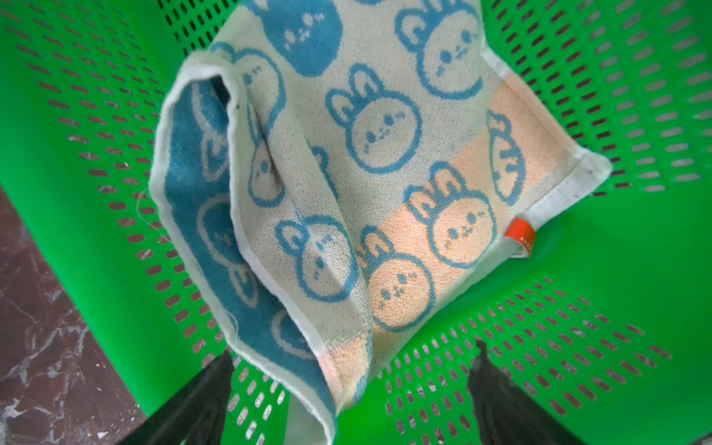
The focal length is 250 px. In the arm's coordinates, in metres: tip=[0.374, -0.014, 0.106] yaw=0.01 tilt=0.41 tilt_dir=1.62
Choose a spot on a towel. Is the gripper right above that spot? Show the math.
Towel: at (385, 154)
Going straight down, the gripper lands at: (345, 317)
Gap right in the image ≈ 0.026 m
Gap up in the image ≈ 0.090 m
Image right, in the arm's axes = (cos(yaw), sin(yaw)) = (cos(0.01), sin(0.01)) = (1.000, 0.010)
Image up, in the arm's axes = (-sin(yaw), cos(yaw)) = (-0.010, 1.000)
Move = gap right · image right + gap up · image up = 0.026 · (1.000, 0.010) + 0.090 · (-0.010, 1.000) = (0.025, 0.090) m
Goal = tip + move = (0.374, -0.014) + (0.025, 0.090) = (0.399, 0.076) m
Distance to move = √(0.025² + 0.090²) = 0.093 m
Lined up (within 0.02 m)? 0.093 ≥ 0.02, so no
